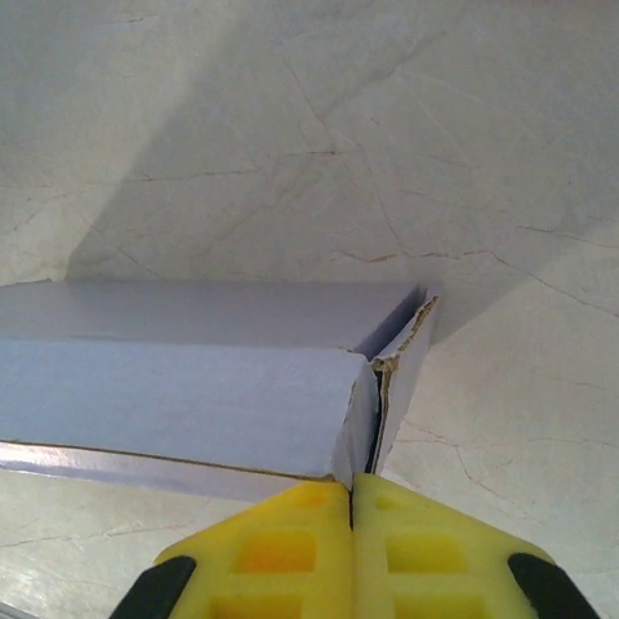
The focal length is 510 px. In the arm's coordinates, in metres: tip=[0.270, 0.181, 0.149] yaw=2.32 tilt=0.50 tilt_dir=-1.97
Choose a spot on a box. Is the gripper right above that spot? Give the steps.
Box: at (226, 390)
Spot straight below the gripper: (417, 388)
Error right in the picture: about -0.028 m
Error up in the picture: about 0.019 m
Picture right, in the arm's axes = (cos(yaw), sin(yaw)) = (cos(2.32), sin(2.32)) = (-0.681, 0.732)
Picture up, in the arm's axes = (-sin(yaw), cos(yaw)) = (-0.732, -0.681)
Move = error right * picture right + error up * picture up = -0.028 * (-0.681, 0.732) + 0.019 * (-0.732, -0.681) = (0.005, -0.033) m
Goal = tip + move = (0.270, 0.181) + (0.005, -0.033) = (0.275, 0.148) m
Length of the move = sqrt(0.005^2 + (-0.033)^2) = 0.033 m
Lined up (within 0.02 m)? 0.033 >= 0.02, so no
